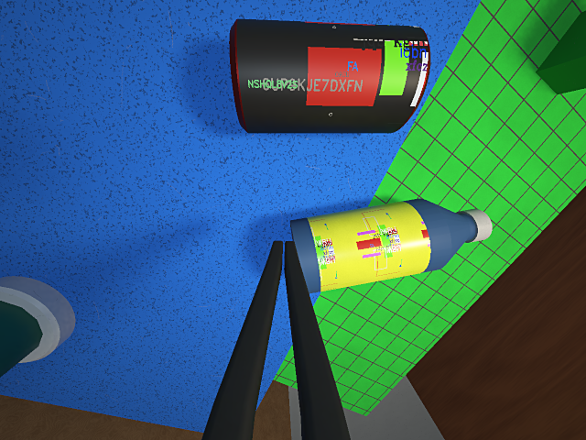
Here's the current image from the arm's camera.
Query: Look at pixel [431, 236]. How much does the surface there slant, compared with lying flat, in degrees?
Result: 21 degrees
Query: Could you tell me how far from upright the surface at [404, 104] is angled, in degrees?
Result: 56 degrees
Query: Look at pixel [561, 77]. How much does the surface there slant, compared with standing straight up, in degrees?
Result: 0 degrees
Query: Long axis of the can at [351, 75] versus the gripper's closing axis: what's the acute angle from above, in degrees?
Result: 3 degrees
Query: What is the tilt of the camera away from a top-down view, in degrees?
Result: 17 degrees
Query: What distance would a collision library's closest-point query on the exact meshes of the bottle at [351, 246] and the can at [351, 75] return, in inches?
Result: 2 inches
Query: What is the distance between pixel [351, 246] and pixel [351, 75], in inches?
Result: 4 inches
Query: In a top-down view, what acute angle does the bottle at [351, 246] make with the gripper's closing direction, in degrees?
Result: 11 degrees
